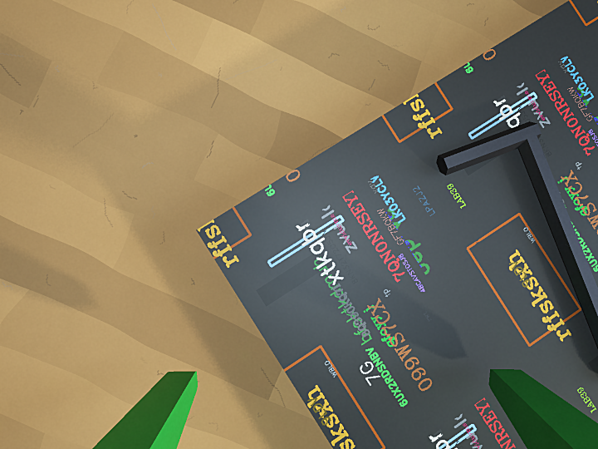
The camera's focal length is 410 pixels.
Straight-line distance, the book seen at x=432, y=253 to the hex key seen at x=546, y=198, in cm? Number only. 3.6
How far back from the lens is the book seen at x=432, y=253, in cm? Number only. 11.9
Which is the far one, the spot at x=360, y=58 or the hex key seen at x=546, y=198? spot at x=360, y=58
